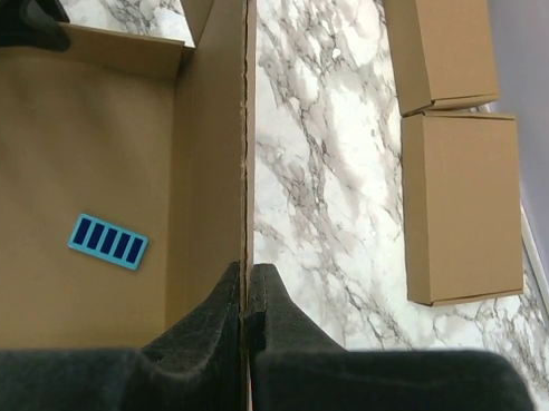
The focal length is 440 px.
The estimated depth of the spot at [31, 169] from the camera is 34.8 cm.
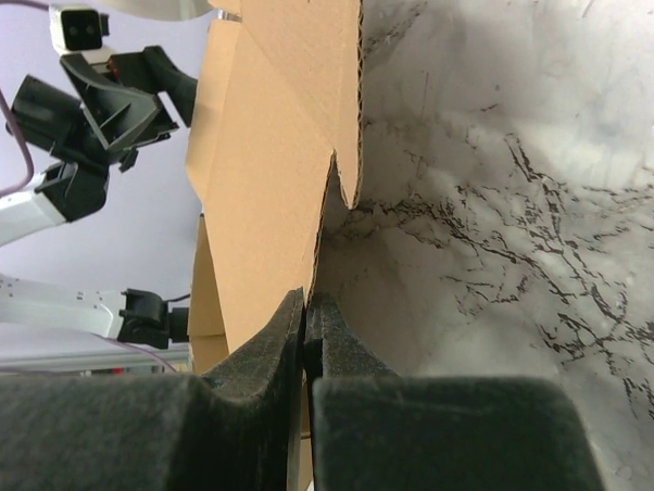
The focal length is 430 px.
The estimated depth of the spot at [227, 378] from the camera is 7.5 cm.
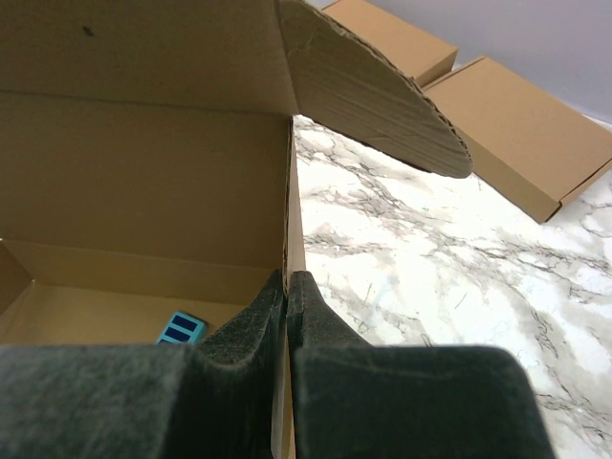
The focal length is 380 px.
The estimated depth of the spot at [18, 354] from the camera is 3.4 cm.
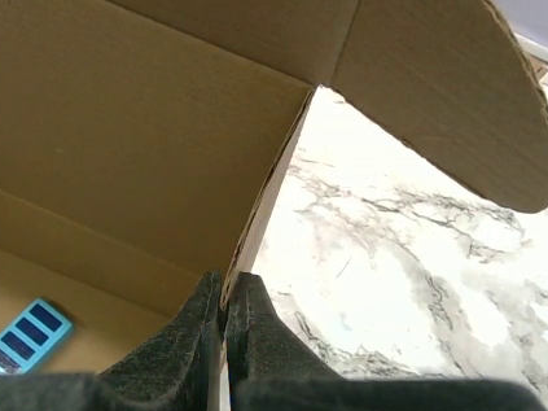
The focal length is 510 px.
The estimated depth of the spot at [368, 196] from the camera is 40.1 cm.
